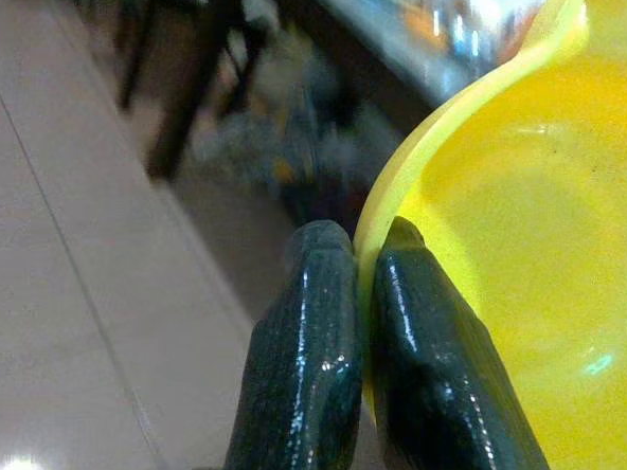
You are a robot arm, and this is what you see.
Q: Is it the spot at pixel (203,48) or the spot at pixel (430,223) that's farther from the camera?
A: The spot at pixel (203,48) is the more distant one.
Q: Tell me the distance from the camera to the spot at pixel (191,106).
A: The camera is 42.0 inches from the spot at pixel (191,106).
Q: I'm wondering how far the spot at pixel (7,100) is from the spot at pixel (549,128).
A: I'd say 53.5 inches.
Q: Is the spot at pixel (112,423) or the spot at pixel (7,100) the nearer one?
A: That would be the spot at pixel (112,423).
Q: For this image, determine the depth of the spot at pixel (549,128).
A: Estimated at 5.0 inches.
